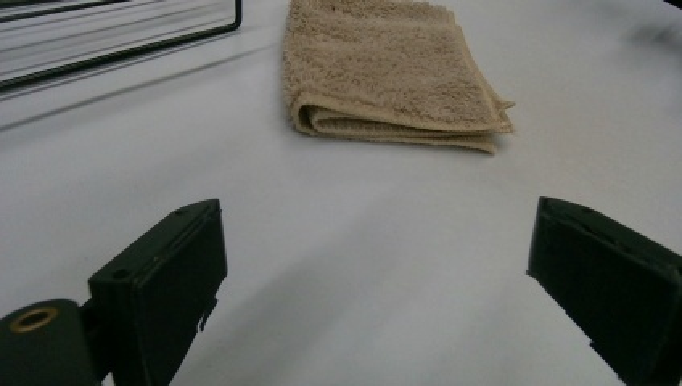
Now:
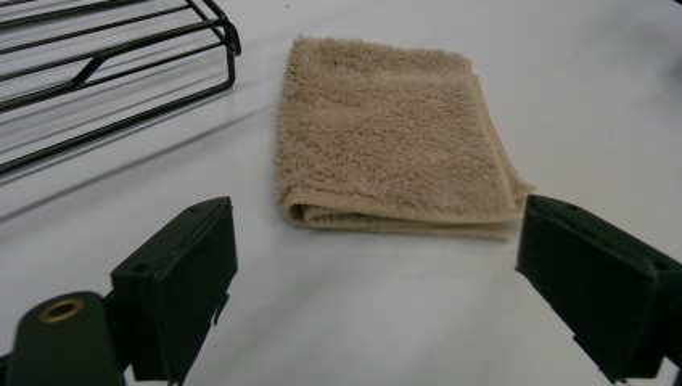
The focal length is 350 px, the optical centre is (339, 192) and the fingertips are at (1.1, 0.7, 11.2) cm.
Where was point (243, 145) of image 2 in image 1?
[251, 73]
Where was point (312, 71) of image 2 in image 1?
[313, 12]
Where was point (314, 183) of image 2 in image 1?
[321, 89]
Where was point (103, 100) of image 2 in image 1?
[117, 33]
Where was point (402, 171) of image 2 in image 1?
[398, 87]
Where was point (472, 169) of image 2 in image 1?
[459, 89]
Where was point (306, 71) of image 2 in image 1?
[307, 11]
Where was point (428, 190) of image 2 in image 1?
[421, 102]
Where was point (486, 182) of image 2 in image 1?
[471, 100]
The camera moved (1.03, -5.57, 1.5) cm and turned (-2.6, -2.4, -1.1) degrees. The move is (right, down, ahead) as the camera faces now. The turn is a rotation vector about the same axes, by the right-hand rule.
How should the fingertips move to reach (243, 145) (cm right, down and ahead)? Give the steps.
Match in image 1: (251, 73)
Lens distortion: small
Corrected for the turn = (251, 73) rotated by (2.6, 2.4, 1.1) degrees = (268, 55)
Shift in y = 55 - 145 = -90 px
Pixels from centre = 55 - 192 = -137 px
Depth = (focal length · move down - pixels from centre · move ahead) / shift = (350 · (-5.57) - (-137) · 1.5) / (-90) = (-1949.5 - (-205.5)) / (-90) = -1744 / (-90) = 19.4 cm
Right of the camera = (x - centre x) · depth / focal length = (243 - 339) · 19.4 / 350 = -5.3 cm
Down from the camera = (y - centre y) · depth / focal length = (145 - 192) · 19.4 / 350 = -2.6 cm
From the fingertips = (right, down, depth) - fingertips = (-5.3, -2.6, 19.4) - (1.1, 0.7, 11.2) = (-6.4, -3.3, 8.2) cm
Between the fingers? no
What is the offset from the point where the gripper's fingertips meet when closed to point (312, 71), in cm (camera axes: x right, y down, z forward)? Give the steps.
Match in image 1: (313, 12)
Lens distortion: small
Corrected for the turn = (313, 12) rotated by (2.6, 2.4, 1.1) degrees = (331, -9)
Shift in y = -9 - 71 = -80 px
Pixels from centre = -9 - 192 = -201 px
Depth = (focal length · move down - pixels from centre · move ahead) / shift = (350 · (-5.57) - (-201) · 1.5) / (-80) = (-1949.5 - (-301.5)) / (-80) = -1648 / (-80) = 20.6 cm
Right of the camera = (x - centre x) · depth / focal length = (312 - 339) · 20.6 / 350 = -1.6 cm
Down from the camera = (y - centre y) · depth / focal length = (71 - 192) · 20.6 / 350 = -7.1 cm
From the fingertips = (right, down, depth) - fingertips = (-1.6, -7.1, 20.6) - (1.1, 0.7, 11.2) = (-2.7, -7.8, 9.4) cm
Between the fingers? no
